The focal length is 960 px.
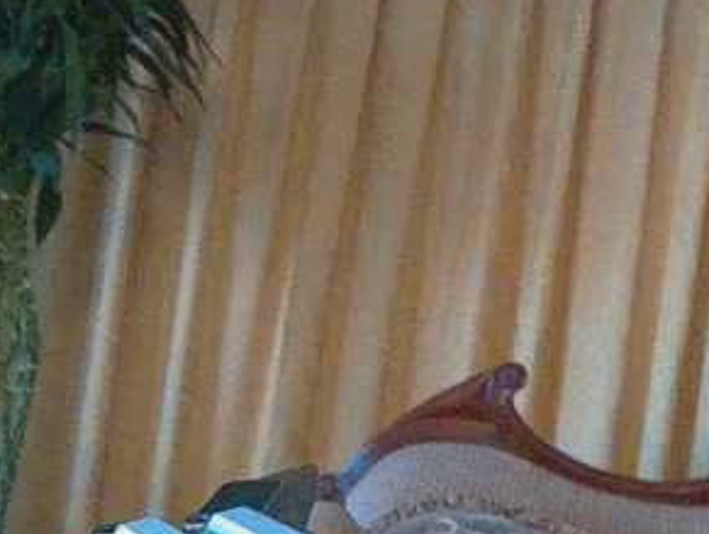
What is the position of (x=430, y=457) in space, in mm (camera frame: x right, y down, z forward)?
(142, 353, 1789)

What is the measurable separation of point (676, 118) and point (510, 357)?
28.33 inches

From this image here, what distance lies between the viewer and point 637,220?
7.536ft

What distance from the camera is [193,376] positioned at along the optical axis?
249.7 centimetres

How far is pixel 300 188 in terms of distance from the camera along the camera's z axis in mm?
2467

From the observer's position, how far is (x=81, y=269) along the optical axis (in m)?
2.556

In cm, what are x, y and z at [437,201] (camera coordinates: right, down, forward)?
(20.9, -16.5, 239.6)

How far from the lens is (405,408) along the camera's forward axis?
7.807ft

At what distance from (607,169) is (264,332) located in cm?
95.3

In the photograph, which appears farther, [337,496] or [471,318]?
[471,318]

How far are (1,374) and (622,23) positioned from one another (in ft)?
5.246

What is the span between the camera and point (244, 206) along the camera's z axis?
2.494m

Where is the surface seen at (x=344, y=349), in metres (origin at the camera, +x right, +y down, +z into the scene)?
(-0.020, 0.207, 2.441)

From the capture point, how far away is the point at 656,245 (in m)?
2.287

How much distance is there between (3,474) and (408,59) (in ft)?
4.290

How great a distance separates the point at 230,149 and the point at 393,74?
45.6 cm

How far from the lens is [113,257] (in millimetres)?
2534

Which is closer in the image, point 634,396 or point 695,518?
point 695,518

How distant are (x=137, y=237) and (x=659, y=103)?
135.3 centimetres

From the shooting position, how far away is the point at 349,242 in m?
2.439

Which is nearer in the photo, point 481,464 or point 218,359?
point 481,464
